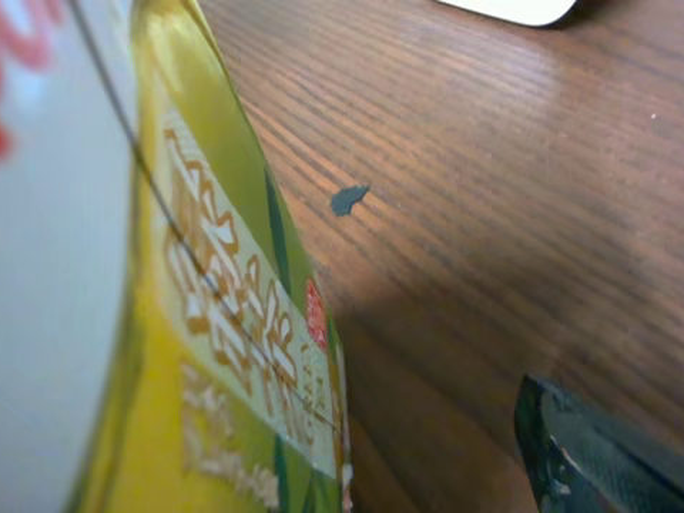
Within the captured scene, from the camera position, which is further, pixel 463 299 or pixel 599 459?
pixel 463 299

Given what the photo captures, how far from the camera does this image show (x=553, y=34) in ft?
0.671

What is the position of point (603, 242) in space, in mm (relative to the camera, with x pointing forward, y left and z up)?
(147, -79, 4)

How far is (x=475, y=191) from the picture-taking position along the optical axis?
0.536 ft

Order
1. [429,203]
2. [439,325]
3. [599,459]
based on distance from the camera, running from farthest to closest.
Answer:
[429,203], [439,325], [599,459]

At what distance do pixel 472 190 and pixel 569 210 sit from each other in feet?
0.101

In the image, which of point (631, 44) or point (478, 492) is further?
point (631, 44)

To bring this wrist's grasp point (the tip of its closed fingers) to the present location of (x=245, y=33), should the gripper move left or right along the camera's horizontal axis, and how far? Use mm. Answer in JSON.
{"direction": "left", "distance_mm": 43}

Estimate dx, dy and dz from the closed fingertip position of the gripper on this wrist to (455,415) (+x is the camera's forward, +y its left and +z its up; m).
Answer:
(0.029, -0.037, -0.007)

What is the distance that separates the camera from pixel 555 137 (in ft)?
0.566

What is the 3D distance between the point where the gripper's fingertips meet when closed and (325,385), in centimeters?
1.5

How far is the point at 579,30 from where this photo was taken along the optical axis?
8.00 inches

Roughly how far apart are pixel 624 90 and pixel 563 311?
100 mm

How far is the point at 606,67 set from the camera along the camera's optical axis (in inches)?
7.44

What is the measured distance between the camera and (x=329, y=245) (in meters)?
0.158

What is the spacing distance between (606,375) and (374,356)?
2.37 inches

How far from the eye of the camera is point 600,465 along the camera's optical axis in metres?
0.068

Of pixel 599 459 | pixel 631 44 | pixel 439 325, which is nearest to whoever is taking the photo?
pixel 599 459

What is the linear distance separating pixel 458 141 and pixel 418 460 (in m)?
0.114

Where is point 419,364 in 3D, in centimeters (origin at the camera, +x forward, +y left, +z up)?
(13.2, -2.2, -3.0)

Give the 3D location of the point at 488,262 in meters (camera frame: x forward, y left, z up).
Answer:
(0.147, -0.045, -0.002)

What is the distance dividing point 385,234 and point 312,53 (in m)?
0.113

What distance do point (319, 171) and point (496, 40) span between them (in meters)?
0.103

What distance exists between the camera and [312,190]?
17.3 centimetres

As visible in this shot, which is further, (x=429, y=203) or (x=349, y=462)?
(x=429, y=203)

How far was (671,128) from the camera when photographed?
0.550 feet

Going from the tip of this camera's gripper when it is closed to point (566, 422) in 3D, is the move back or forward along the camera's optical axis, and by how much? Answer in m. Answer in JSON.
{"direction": "back", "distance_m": 0.018}
